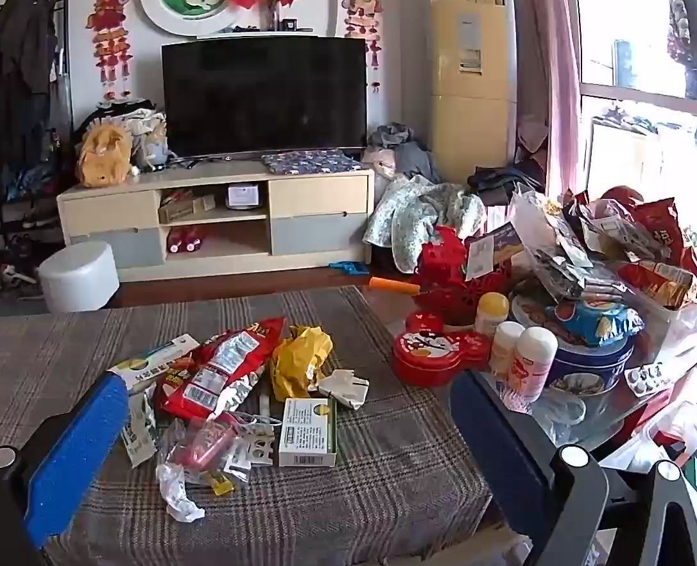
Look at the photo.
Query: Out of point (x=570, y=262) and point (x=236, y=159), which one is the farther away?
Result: point (x=236, y=159)
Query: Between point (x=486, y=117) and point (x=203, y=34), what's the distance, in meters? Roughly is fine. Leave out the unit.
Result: 1.6
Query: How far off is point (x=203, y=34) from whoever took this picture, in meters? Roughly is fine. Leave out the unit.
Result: 1.7
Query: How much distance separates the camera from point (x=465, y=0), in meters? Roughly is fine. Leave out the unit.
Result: 1.6
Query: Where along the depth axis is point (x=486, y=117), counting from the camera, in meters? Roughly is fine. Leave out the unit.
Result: 1.8
